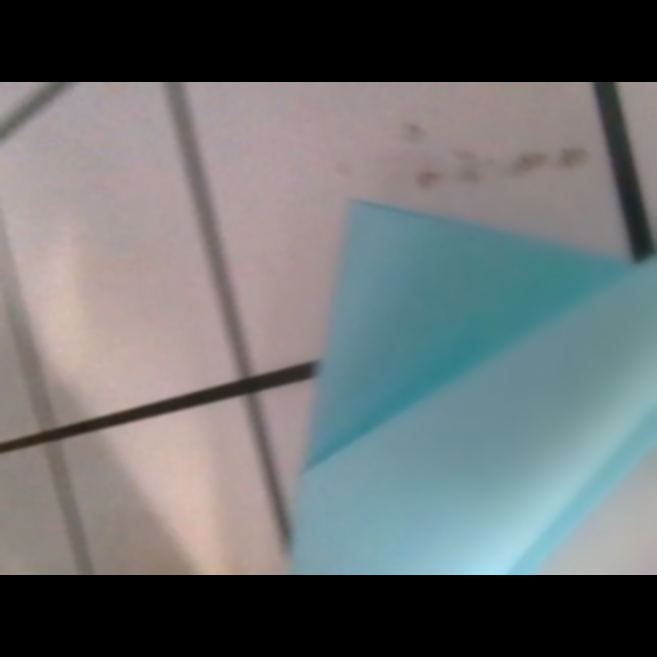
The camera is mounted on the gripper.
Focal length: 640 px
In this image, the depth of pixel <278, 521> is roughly 0.16 m.
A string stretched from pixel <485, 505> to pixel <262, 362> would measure 0.07 m.
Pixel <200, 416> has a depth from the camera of 0.18 m.
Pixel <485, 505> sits 0.12 m from the camera.
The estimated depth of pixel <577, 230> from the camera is 0.11 m.
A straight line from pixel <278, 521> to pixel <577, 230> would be 0.10 m long.
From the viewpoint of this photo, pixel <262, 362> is 0.16 m away.
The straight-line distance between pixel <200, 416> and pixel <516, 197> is 0.10 m.
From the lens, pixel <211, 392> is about 0.17 m away.
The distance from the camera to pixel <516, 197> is 0.12 m.
